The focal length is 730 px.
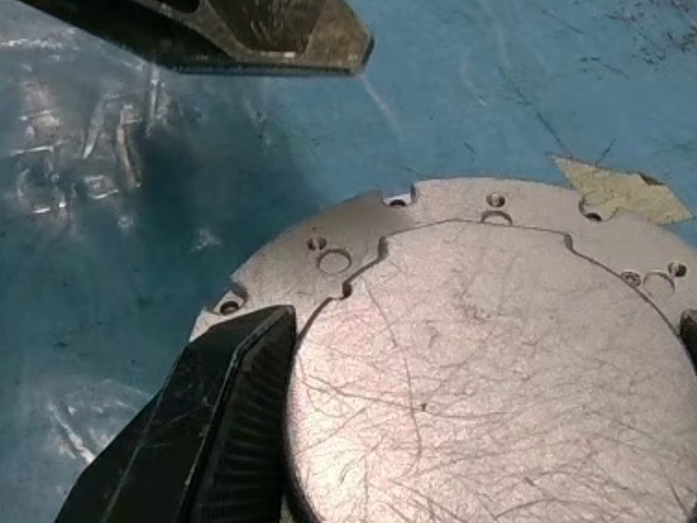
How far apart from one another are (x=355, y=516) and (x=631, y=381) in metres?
0.038

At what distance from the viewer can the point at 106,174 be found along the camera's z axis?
17.0cm

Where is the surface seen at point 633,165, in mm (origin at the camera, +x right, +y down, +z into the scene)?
(76, -25, 187)

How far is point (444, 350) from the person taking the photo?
0.309 ft

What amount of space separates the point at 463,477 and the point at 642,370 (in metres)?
0.028

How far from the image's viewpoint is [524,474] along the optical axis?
8.3 cm

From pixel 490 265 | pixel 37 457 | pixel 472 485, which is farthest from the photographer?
pixel 37 457

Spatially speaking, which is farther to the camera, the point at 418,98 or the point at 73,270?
the point at 418,98

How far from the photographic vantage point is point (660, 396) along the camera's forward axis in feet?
0.290

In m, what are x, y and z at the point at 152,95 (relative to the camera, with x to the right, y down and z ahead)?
(-0.049, -0.042, 0.187)

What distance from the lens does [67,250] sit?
0.155 m

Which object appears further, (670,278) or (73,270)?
(73,270)

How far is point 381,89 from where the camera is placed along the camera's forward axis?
0.197 metres

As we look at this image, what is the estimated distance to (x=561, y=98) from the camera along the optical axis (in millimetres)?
201

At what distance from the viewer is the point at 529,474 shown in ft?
0.271

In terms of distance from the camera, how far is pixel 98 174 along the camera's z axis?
169 mm

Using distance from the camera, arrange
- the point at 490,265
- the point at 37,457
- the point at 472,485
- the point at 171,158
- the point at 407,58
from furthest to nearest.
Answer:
the point at 407,58 → the point at 171,158 → the point at 37,457 → the point at 490,265 → the point at 472,485

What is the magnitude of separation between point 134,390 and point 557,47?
0.514 feet

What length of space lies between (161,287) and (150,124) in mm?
50

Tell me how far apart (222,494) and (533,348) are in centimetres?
4.4

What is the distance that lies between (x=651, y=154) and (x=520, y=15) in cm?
6.4

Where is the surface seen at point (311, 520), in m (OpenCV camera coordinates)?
(-0.004, 0.029, 0.082)
